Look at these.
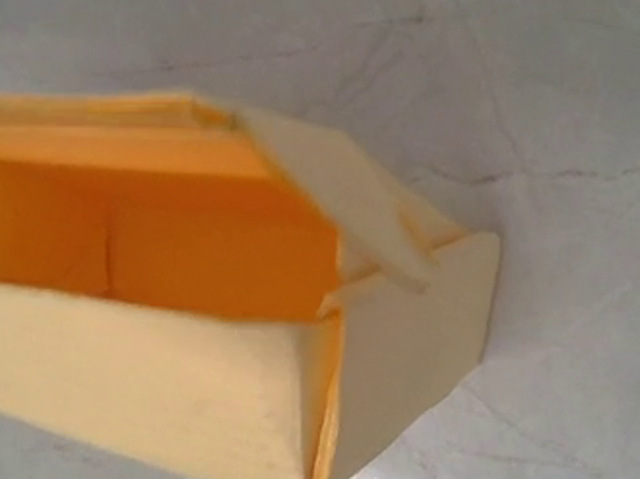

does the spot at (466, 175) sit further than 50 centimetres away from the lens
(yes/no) No.
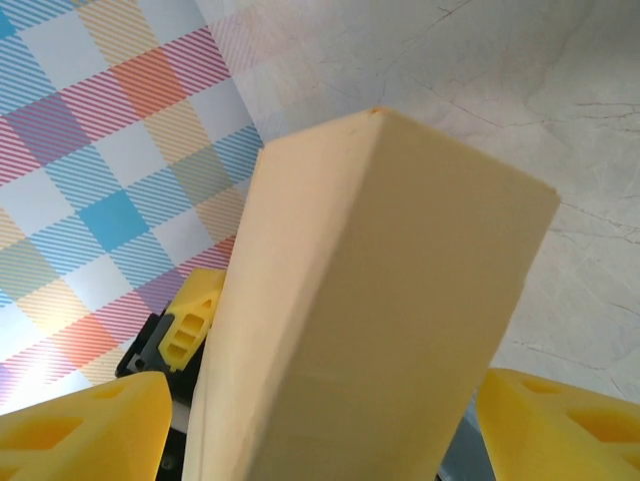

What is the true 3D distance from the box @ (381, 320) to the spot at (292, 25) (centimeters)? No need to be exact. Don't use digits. Thirty centimetres.
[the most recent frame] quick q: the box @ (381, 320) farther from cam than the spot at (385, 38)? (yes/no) No.
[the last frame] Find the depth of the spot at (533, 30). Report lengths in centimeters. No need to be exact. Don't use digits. Thirteen centimetres.
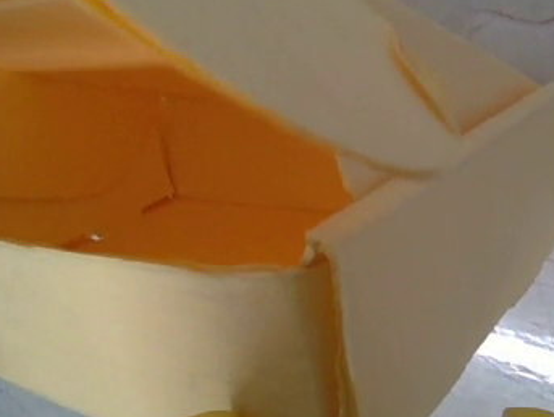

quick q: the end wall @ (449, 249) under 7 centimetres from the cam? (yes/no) No.
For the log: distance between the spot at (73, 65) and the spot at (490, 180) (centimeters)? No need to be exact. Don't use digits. Twelve centimetres.
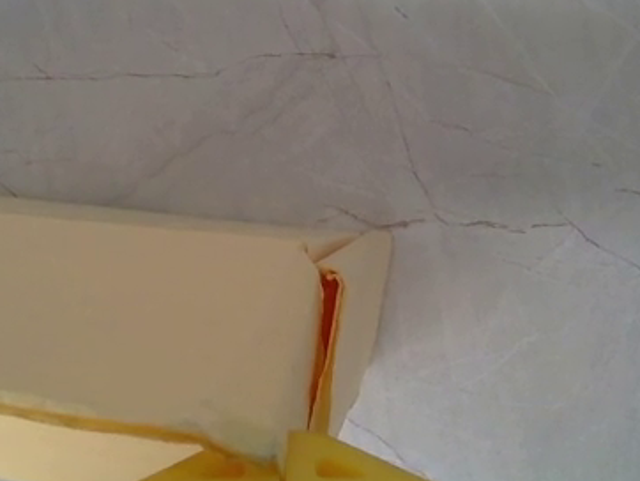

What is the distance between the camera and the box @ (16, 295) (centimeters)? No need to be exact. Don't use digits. Ten centimetres.
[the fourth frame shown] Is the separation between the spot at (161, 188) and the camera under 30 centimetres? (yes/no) Yes.
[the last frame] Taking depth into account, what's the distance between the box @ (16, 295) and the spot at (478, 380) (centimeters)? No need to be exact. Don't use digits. Fourteen centimetres.
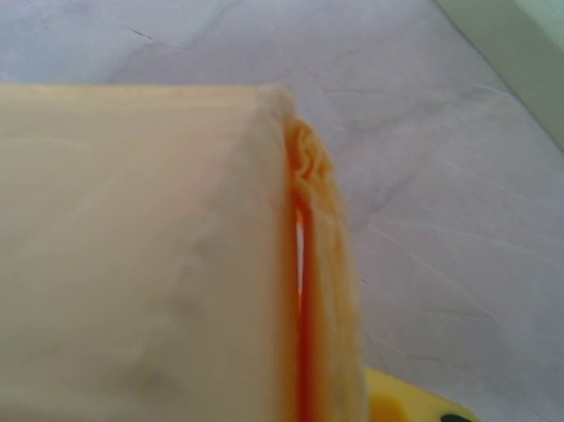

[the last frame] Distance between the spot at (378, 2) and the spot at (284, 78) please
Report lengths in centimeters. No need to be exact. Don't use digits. Six centimetres.
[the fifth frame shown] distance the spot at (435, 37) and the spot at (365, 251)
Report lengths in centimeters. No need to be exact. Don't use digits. Ten centimetres.
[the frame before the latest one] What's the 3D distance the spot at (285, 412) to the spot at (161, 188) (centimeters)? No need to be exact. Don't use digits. Fifteen centimetres.
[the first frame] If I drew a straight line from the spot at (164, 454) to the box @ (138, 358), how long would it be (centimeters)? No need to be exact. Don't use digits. Two centimetres.
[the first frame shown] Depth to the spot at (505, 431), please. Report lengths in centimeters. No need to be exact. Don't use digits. Twenty-three centimetres.
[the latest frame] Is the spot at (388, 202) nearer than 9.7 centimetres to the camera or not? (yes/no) No.
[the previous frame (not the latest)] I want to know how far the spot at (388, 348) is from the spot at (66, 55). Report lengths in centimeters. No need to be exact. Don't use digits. Fourteen centimetres.
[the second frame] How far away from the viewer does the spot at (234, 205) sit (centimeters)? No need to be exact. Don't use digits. Seventy-six centimetres.
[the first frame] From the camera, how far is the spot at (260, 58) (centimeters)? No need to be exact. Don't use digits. Twenty-six centimetres.
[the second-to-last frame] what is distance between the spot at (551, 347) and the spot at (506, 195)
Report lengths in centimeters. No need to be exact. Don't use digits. Four centimetres.
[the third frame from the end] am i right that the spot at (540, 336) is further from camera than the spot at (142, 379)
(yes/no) Yes.
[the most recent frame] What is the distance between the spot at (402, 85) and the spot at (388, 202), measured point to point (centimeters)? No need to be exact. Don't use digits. Five centimetres.
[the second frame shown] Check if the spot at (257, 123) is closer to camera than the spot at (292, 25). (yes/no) No.
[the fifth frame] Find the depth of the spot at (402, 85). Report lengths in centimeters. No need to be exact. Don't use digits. Seventeen centimetres.
